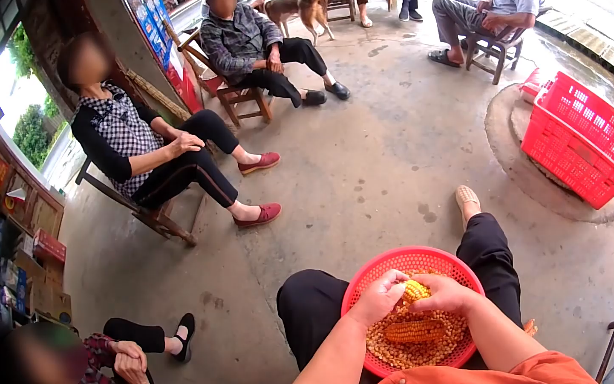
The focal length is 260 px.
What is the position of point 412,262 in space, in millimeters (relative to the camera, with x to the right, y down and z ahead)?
(244, 173, 576)

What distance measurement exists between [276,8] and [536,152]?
2.217m

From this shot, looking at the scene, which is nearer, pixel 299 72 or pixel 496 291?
pixel 496 291

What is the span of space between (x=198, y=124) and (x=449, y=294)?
1141 mm

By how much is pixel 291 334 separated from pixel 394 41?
2254 mm

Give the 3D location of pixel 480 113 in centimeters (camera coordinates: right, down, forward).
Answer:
(98.6, -44.9, 122.0)

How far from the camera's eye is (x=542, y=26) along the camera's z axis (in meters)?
1.880

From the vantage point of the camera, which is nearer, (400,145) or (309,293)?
(309,293)

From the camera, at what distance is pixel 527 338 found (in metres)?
0.277

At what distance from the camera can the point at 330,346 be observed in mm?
414

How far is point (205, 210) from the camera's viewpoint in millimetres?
1327

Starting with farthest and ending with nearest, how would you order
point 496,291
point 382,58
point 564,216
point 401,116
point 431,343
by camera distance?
point 382,58, point 401,116, point 564,216, point 431,343, point 496,291

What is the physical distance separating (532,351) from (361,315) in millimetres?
325

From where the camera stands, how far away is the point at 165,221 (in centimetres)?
109.4

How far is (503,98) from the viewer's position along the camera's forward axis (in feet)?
3.935

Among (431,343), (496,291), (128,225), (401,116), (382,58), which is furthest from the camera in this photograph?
(382,58)

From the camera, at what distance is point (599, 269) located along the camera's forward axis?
572mm

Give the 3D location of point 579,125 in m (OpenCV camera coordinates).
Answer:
(1.438, -0.330, 0.797)

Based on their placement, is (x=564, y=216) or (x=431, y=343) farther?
(x=564, y=216)

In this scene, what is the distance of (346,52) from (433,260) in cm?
184.0

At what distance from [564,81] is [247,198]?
176.1cm

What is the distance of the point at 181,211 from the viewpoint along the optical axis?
1360mm

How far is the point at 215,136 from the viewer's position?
114.8 cm
